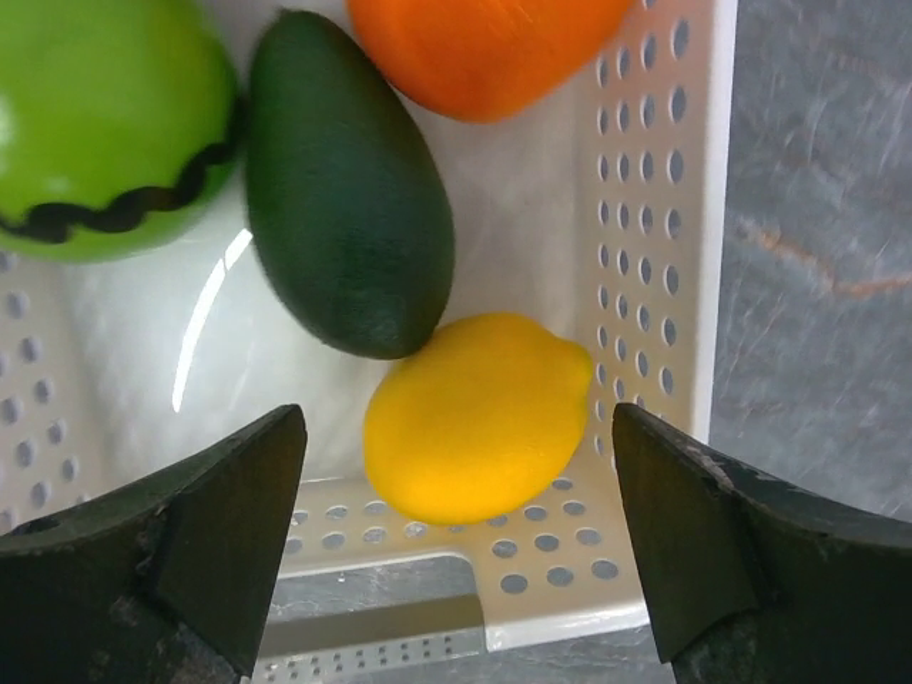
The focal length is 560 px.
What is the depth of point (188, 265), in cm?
19.6
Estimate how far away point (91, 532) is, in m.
0.069
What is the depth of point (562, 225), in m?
0.209
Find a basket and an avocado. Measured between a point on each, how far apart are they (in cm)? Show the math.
Basket: at (649, 214), depth ≈ 16.2 cm
Avocado: at (342, 228), depth ≈ 14.9 cm
Difference across the image ≈ 8.7 cm
Depth difference = 16.2 - 14.9 = 1.3 cm
Straight-line distance = √(difference across the image² + depth difference²) = √(8.7² + 1.3²) = 8.8 cm
